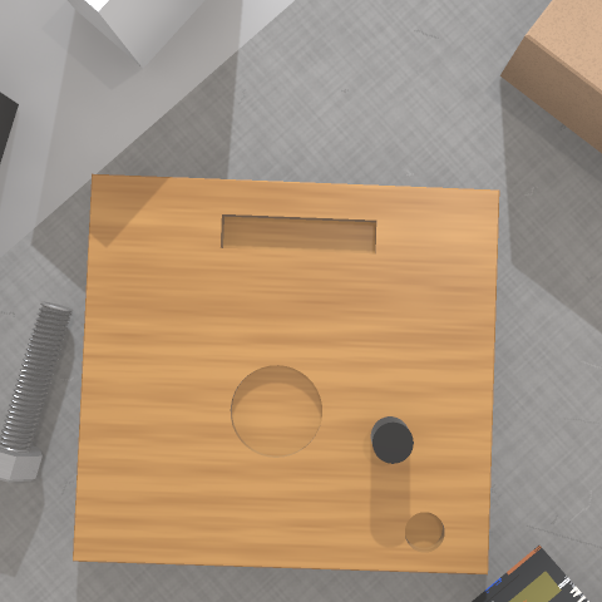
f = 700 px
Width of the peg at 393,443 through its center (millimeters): 14 mm
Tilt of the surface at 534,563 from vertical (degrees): 0 deg
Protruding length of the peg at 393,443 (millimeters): 15 mm
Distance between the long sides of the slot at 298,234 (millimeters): 12 mm
